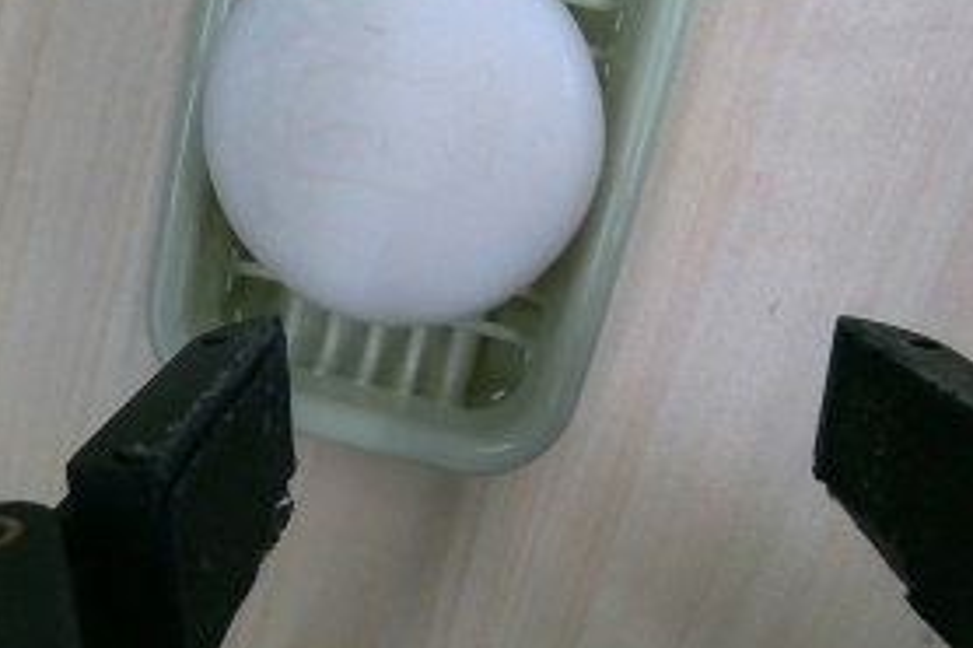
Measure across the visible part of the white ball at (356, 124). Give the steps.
Physical size ≈ 6.3 cm
Opposite edges: (204, 124), (600, 124)
Apparent size = 600 − 204 = 396 px
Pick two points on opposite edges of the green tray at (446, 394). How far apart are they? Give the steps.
Physical size ≈ 8.5 cm
Opposite edges: (183, 107), (640, 196)
Apparent size = √((640 − 183)² + (196 − 107)²) = 466 px
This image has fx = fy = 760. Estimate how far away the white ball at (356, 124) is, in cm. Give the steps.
Distance from the camera = focal length × physical size / apparent size = 760 × 6.3 / 396 = 12.1 cm
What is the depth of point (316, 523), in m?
0.184
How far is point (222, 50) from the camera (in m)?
0.118
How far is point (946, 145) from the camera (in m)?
0.167
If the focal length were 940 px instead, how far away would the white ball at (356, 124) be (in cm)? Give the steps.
Distance from the camera = focal length × physical size / apparent size = 940 × 6.3 / 396 = 15.0 cm
